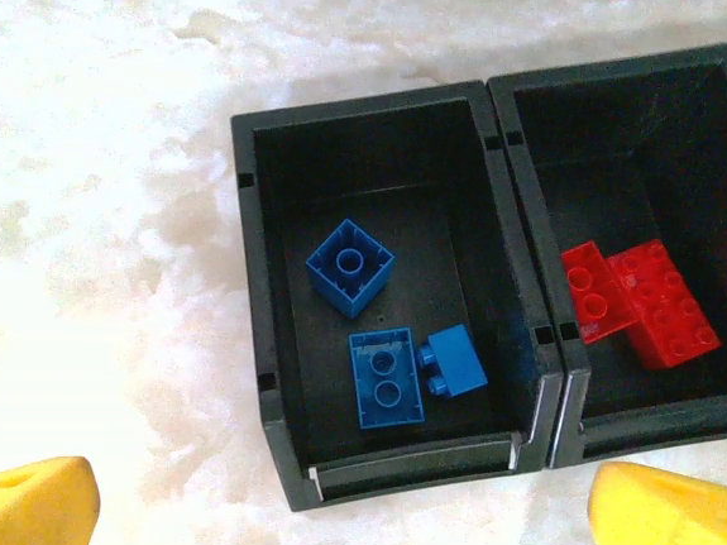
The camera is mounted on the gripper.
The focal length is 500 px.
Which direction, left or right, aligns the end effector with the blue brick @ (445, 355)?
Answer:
right
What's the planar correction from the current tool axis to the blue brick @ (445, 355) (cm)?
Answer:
right by 5.1 cm; down by 5.8 cm
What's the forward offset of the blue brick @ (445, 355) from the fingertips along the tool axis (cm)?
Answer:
13.8 cm
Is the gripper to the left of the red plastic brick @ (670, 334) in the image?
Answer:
yes
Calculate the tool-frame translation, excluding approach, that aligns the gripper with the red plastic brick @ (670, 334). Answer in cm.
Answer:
right by 17.0 cm; down by 5.4 cm
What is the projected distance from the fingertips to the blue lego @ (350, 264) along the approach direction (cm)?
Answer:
17.1 cm
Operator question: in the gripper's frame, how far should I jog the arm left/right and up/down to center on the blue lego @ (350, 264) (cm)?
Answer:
right by 0.4 cm; down by 2.3 cm
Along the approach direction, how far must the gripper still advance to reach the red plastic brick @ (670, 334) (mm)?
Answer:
154 mm
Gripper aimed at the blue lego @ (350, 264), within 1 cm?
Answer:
no
